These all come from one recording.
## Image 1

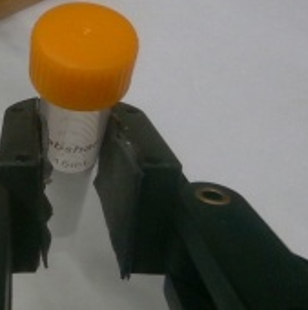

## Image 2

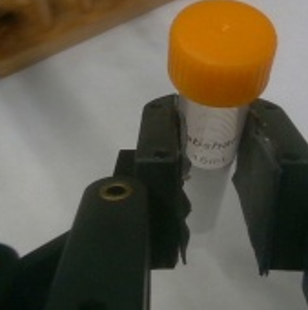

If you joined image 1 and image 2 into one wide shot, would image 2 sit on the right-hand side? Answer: no
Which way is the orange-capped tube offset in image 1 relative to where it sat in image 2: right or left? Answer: left
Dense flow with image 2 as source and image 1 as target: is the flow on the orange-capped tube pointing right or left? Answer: left
